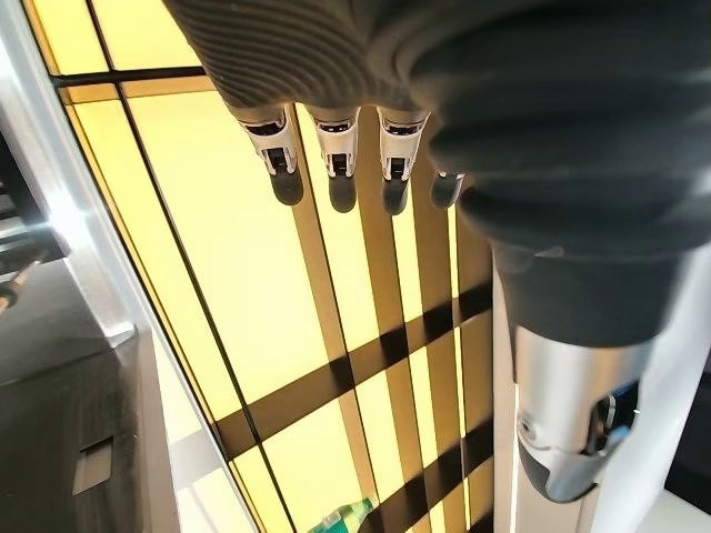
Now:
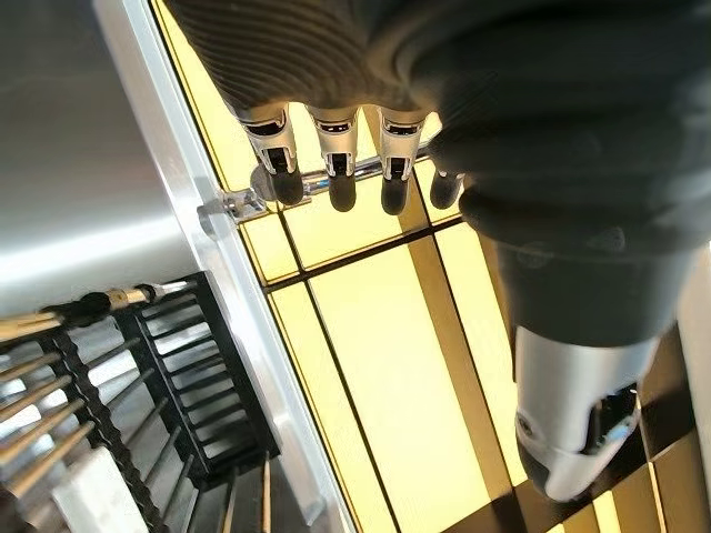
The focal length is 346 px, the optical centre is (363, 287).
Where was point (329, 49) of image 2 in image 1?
on the gripper
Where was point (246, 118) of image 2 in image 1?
on the gripper
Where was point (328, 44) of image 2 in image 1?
on the gripper
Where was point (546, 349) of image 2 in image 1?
on the gripper
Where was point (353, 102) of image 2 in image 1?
on the gripper
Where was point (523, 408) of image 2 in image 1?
on the gripper
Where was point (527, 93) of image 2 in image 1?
on the gripper
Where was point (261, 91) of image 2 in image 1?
on the gripper
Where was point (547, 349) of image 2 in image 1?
on the gripper
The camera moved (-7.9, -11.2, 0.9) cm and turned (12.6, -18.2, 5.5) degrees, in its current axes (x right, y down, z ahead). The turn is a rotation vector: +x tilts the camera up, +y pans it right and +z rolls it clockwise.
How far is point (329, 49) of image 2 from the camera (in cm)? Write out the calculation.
Match in image 1: it moves with the camera, so can't triangulate
Estimated depth ≈ 6.2 cm
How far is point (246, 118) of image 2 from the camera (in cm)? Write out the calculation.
Match in image 1: it moves with the camera, so can't triangulate
Estimated depth ≈ 9.3 cm
